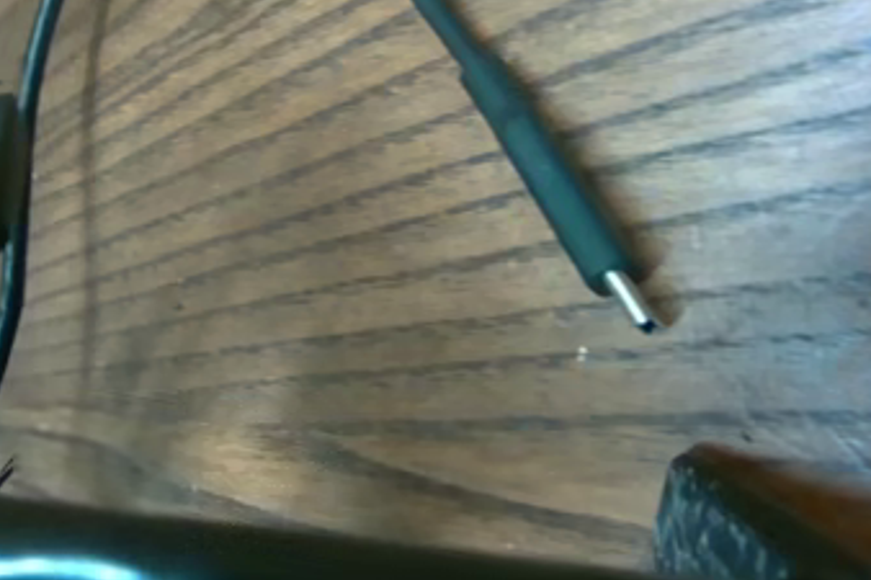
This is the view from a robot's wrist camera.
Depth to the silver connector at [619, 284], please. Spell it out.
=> Ten centimetres
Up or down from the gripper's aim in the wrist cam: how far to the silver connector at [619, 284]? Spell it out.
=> Two centimetres up
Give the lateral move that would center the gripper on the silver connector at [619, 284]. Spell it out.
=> Three centimetres to the right
